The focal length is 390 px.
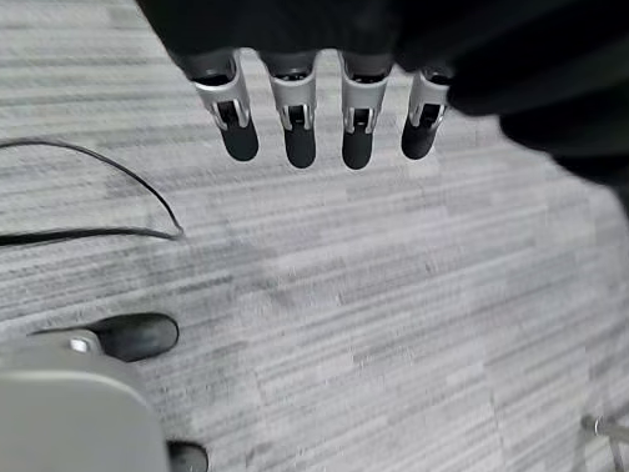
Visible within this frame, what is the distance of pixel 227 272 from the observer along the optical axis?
0.639 m

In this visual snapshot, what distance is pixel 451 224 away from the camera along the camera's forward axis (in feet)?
2.650

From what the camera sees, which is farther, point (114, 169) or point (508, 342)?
point (508, 342)

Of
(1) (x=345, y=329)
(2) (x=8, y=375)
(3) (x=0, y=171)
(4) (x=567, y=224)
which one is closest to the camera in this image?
(2) (x=8, y=375)

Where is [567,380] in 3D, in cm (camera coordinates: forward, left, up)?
(89.1, -62.0, -35.5)

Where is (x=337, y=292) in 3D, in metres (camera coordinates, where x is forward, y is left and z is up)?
(0.699, -0.042, -0.103)

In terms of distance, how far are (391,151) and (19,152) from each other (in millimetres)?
585

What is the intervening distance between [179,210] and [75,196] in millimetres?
132

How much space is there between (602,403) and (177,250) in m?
1.085

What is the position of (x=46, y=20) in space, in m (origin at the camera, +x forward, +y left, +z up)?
(0.600, 0.377, 0.305)

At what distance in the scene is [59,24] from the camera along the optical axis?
0.604m

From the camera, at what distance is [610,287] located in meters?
0.988

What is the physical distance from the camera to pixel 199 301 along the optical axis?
24.49 inches

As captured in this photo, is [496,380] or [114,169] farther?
[496,380]

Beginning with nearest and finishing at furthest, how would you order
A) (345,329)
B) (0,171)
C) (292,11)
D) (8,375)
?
1. (292,11)
2. (8,375)
3. (0,171)
4. (345,329)

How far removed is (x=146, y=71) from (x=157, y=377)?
1.516 feet

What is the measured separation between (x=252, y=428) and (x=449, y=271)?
479 mm

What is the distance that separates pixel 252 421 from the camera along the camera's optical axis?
2.063 feet

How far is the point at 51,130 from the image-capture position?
0.585 meters

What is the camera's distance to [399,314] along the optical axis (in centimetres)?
74.1

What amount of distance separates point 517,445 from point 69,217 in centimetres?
95.7

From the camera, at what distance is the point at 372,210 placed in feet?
2.435
